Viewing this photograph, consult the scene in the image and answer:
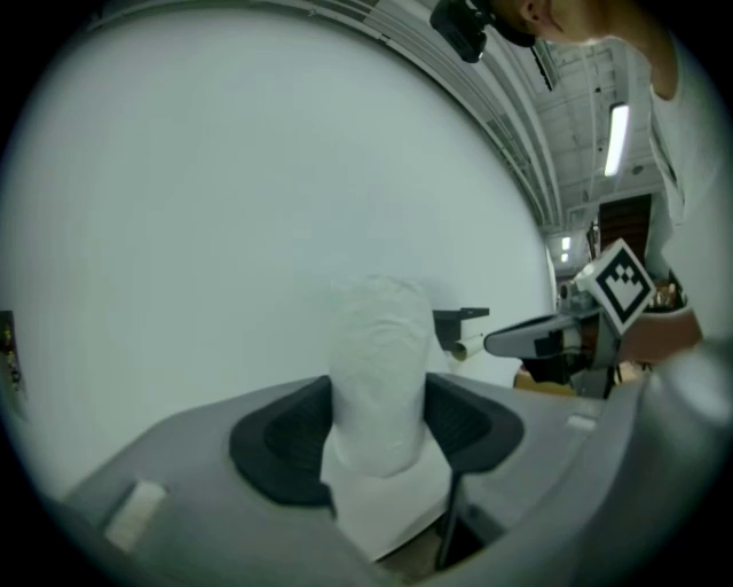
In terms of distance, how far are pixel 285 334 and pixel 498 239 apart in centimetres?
97.8

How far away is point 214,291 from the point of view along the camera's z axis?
183mm

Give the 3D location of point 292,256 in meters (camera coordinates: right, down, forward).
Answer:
(-0.115, -0.056, 0.243)

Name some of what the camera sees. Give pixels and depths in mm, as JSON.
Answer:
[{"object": "roll", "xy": [378, 374], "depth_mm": 72}]

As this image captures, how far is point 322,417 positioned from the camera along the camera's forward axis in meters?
0.072

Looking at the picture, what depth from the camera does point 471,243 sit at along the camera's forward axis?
54.6 centimetres

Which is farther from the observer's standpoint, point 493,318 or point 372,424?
point 493,318

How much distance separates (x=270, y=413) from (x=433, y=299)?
410 millimetres

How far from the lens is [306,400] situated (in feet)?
0.200

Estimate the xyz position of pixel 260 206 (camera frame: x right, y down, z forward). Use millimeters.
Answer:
(-162, -129, 218)

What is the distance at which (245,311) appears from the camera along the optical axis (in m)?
0.204

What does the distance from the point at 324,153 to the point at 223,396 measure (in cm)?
44.1

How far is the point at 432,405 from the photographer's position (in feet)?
0.243

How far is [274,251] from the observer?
229 millimetres

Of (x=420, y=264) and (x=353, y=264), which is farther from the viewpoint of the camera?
(x=420, y=264)

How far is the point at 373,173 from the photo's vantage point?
338 mm

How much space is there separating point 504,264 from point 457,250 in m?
0.491

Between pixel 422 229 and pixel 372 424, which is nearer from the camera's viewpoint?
pixel 372 424
